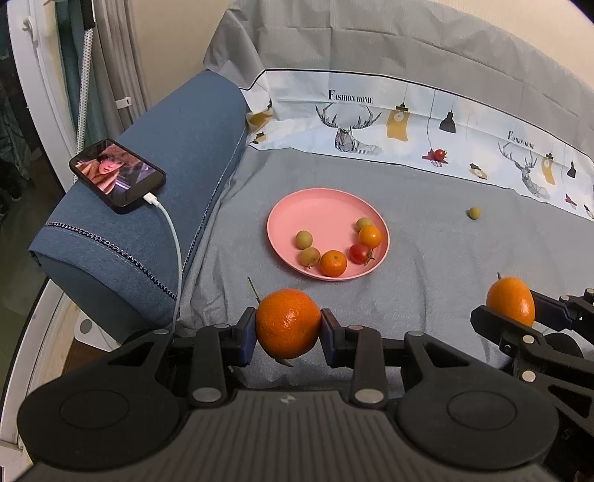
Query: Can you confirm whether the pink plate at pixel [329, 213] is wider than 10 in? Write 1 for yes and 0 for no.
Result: 0
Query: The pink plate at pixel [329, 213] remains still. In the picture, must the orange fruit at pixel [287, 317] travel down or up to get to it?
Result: Up.
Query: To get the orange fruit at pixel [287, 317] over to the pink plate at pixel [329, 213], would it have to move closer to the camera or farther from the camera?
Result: Farther.
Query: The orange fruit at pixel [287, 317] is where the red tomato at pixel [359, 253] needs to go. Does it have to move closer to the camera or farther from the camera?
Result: Closer.
